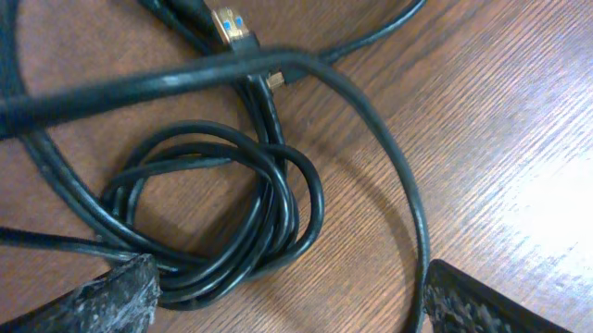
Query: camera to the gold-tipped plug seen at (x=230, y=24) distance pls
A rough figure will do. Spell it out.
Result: Fourteen centimetres
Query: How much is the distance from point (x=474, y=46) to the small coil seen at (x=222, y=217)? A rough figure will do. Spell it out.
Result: Fifteen centimetres
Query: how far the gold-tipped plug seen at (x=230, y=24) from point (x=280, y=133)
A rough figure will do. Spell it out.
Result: Six centimetres
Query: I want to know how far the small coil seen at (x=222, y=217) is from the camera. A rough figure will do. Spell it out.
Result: Fifteen centimetres
